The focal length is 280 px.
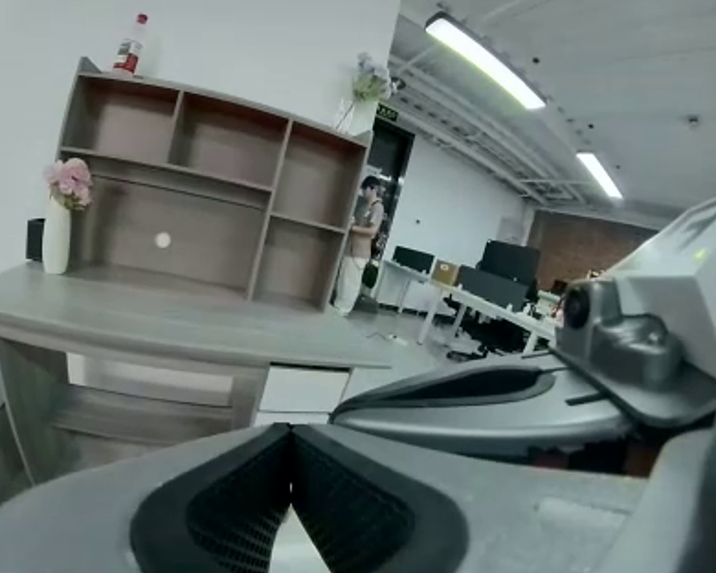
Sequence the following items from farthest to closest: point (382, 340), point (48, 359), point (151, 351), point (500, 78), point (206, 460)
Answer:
point (382, 340), point (500, 78), point (48, 359), point (151, 351), point (206, 460)

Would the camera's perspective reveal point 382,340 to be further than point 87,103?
Yes

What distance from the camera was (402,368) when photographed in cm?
247.4

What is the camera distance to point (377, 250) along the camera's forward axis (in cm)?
395.5

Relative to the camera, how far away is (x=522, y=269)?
242.5 centimetres

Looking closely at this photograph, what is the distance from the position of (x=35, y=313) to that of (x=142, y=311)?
225 millimetres

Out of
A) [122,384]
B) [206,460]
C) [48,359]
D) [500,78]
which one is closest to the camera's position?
[206,460]

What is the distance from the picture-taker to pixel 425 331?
3.248 meters

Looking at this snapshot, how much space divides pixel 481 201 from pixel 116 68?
4.993 metres

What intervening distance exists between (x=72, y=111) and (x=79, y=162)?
0.181 meters

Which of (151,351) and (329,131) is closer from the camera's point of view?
(151,351)

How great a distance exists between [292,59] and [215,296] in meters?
0.811

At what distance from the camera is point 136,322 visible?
441 millimetres

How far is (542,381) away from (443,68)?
3.255 metres

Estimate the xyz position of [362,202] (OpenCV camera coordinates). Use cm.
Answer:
(6.4, -87.2, 286.7)

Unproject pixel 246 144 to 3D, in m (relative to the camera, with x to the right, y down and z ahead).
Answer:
(-0.331, -0.453, 0.763)

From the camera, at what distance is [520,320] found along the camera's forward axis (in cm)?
226.2

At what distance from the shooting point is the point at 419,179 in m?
3.986

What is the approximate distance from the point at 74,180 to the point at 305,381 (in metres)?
0.754

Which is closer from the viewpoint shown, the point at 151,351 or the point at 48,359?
the point at 151,351

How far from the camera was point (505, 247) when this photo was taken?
2610 mm

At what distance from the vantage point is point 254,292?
86.0 cm

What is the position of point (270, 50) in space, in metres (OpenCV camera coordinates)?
(-0.240, -0.770, 0.705)
